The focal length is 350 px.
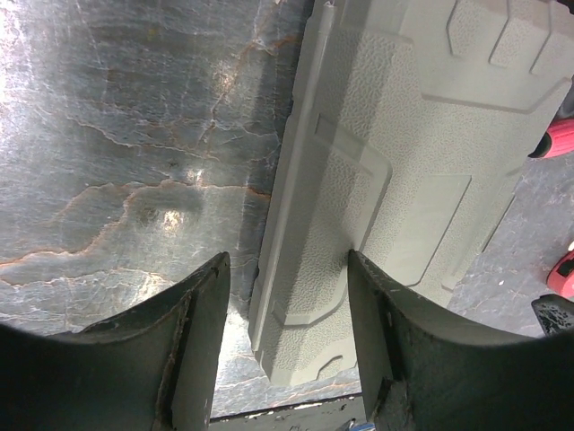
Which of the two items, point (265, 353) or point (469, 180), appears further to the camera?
point (265, 353)

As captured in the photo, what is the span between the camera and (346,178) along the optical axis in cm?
12.3

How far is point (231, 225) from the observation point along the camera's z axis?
172 millimetres

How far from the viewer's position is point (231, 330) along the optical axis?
0.214 m

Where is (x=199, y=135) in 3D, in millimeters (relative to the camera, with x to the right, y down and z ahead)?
(-38, -33, 142)

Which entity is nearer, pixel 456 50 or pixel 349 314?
pixel 456 50

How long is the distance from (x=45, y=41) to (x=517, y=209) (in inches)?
12.82

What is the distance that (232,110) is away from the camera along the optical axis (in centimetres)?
14.2

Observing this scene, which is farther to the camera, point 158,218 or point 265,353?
point 265,353

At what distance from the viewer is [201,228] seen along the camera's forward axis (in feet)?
0.544

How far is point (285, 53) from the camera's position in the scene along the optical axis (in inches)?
5.48

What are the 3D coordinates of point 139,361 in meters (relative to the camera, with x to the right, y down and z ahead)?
(-0.027, 0.025, 0.061)

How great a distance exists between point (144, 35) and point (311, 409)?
31.8 cm

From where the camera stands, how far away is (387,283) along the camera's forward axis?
10.8 cm

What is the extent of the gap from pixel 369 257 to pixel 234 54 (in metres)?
0.098

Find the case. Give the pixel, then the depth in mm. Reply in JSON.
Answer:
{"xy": [404, 153], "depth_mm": 127}

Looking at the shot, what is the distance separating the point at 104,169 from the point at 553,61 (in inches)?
7.08

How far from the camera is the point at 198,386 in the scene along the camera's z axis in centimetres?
9.9
